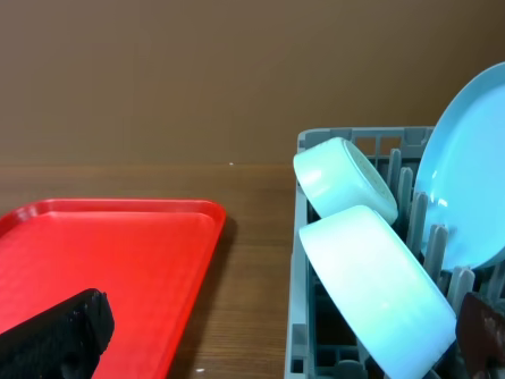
approach-axis distance from the fingertips to the red tray @ (127, 247): 28.1 centimetres
end effector to the light blue plate @ (493, 168) axial: 23.2 centimetres
the red tray @ (127, 247) sideways correction: 18.1 centimetres to the left
